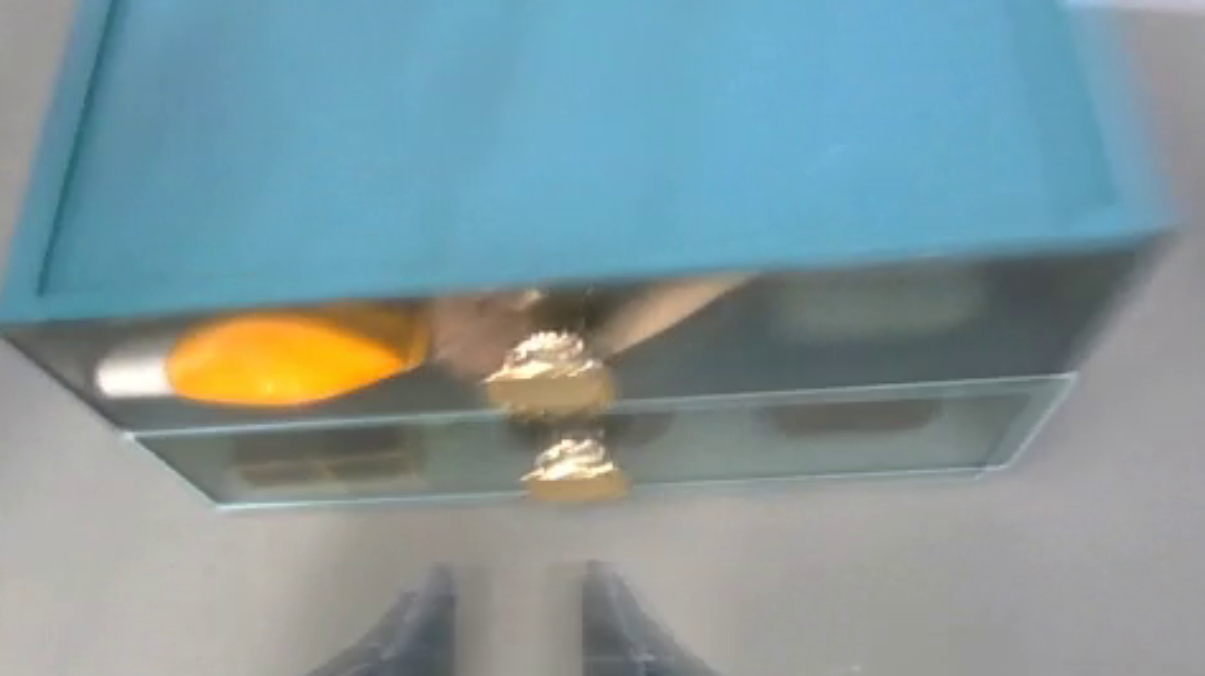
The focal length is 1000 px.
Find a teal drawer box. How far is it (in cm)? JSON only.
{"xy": [408, 69], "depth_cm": 32.2}
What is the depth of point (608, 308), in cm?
29.1
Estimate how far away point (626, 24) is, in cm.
31.7
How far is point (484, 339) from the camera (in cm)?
30.6
